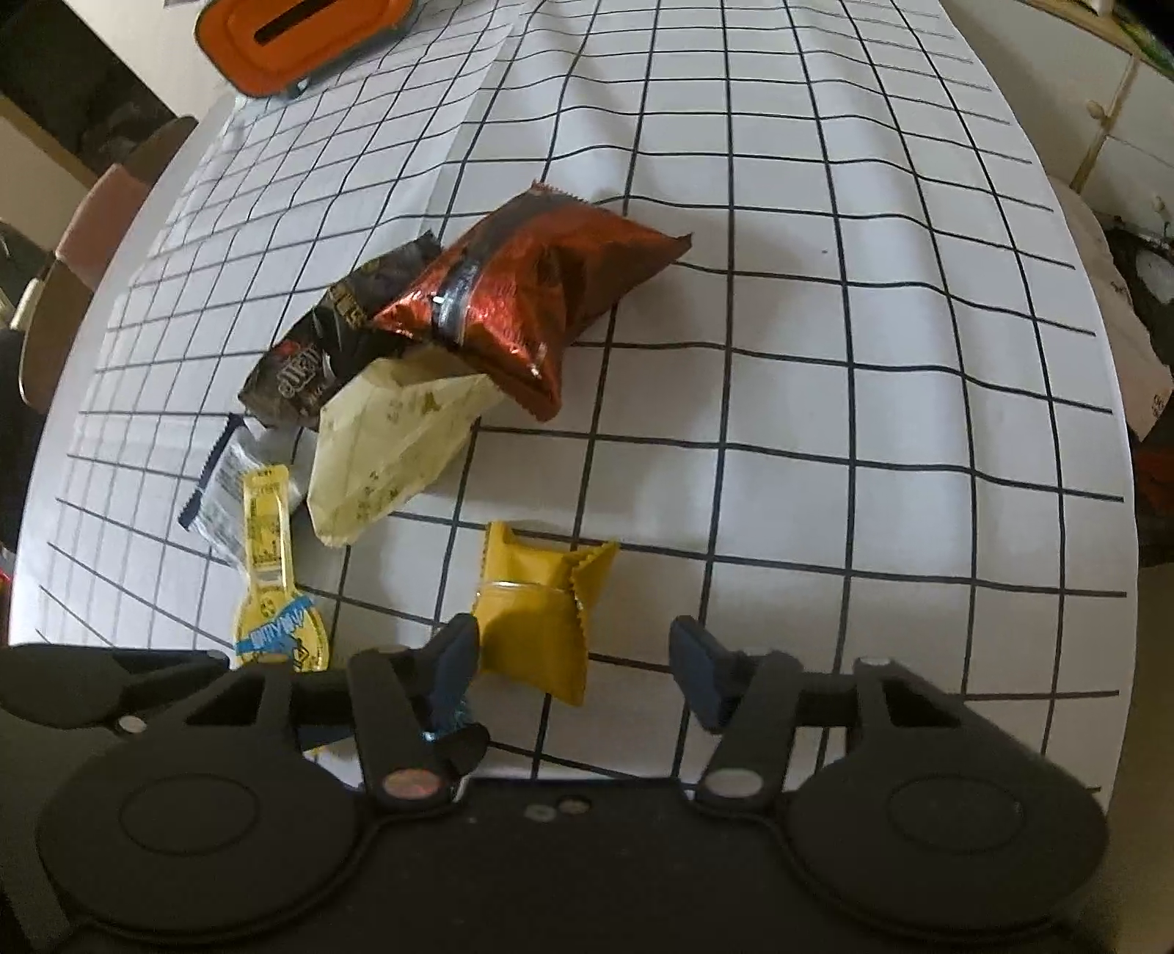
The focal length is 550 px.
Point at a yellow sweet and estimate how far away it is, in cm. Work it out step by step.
Location: (536, 597)
Endpoints: (519, 680), (550, 548)
Apparent span = √((550 − 519)² + (680 − 548)²) = 136 px
True span ≈ 4.2 cm
Distance = focal length × true span ÷ apparent span = 550 × 4.2 ÷ 136 = 17.0 cm
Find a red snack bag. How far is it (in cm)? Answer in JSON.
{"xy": [519, 286], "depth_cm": 16.4}
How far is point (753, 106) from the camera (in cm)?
22.3
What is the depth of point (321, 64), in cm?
32.9
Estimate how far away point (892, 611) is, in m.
0.155
